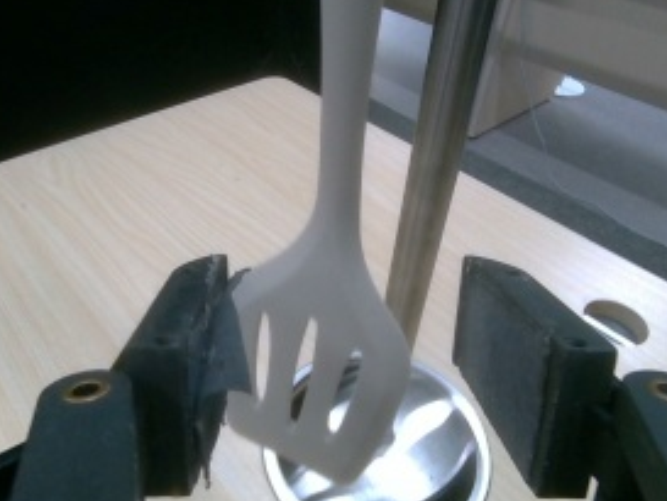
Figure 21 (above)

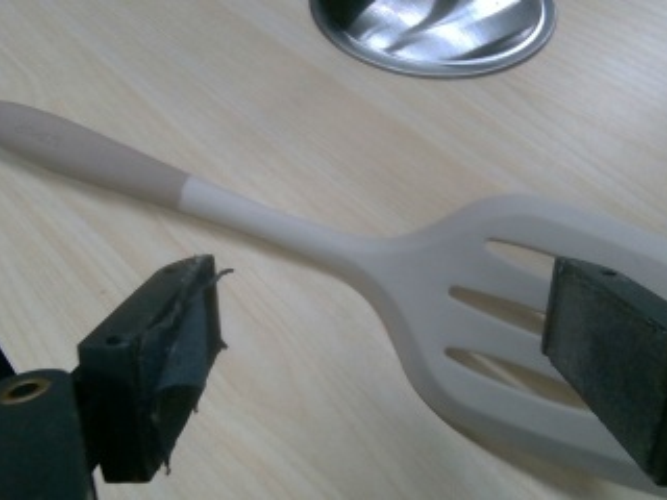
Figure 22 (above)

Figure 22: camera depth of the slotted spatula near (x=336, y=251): 7.3 inches.
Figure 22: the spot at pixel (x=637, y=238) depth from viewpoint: 5.2 inches.
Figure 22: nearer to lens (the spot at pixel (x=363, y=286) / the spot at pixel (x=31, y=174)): The spot at pixel (x=363, y=286).
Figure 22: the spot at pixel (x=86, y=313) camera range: 6.9 inches.
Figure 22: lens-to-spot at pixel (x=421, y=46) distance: 9.8 inches.
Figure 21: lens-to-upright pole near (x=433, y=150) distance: 8.1 inches.
